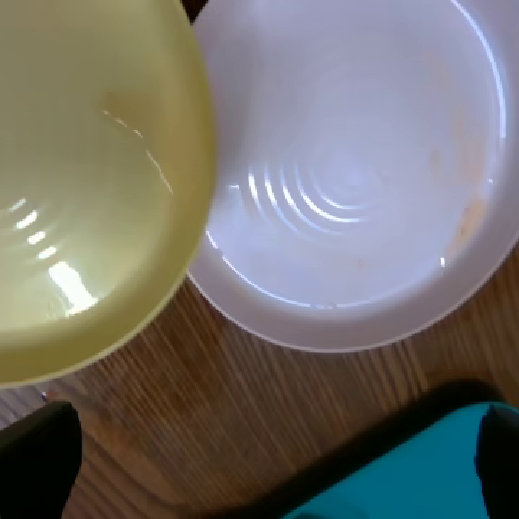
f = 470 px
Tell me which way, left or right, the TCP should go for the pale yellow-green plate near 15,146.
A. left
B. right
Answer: A
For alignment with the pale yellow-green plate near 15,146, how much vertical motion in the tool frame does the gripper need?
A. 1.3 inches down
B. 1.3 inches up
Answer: B
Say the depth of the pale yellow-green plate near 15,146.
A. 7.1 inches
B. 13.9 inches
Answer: A
